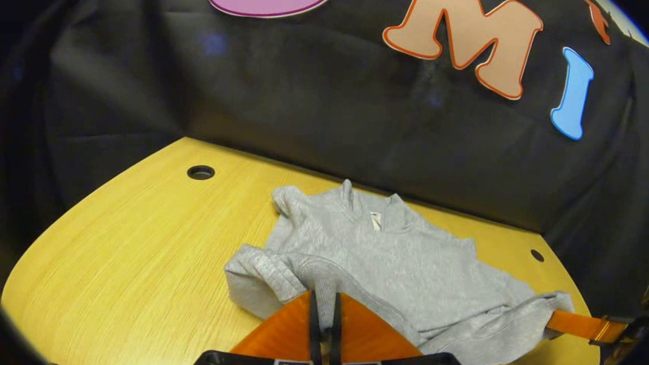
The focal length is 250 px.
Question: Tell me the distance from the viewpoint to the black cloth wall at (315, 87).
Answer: Approx. 40.8 centimeters.

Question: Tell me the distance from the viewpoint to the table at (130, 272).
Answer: Approx. 19.0 centimeters.

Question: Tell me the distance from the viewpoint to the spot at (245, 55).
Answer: Approx. 37.9 centimeters.

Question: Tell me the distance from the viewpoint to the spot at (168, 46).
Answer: Approx. 35.6 centimeters.

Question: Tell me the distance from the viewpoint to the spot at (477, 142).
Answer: Approx. 41.9 centimeters.

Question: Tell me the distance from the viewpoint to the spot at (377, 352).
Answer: Approx. 7.3 centimeters.

